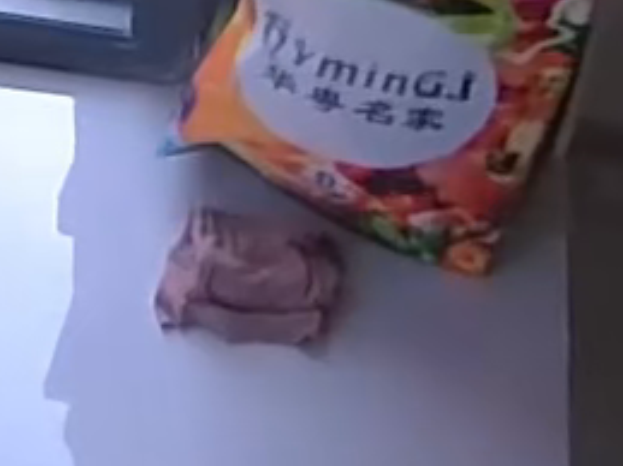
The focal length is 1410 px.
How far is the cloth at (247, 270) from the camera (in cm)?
108.4
